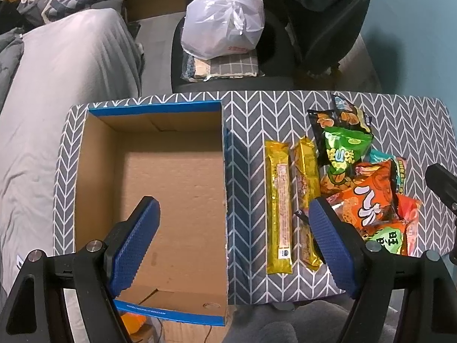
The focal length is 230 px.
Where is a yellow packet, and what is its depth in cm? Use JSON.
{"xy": [279, 213], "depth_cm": 33.9}
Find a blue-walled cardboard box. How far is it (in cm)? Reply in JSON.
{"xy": [164, 152], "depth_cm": 40.3}
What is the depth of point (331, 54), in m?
0.625
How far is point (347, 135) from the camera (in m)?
0.344
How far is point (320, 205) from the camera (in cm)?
10.3
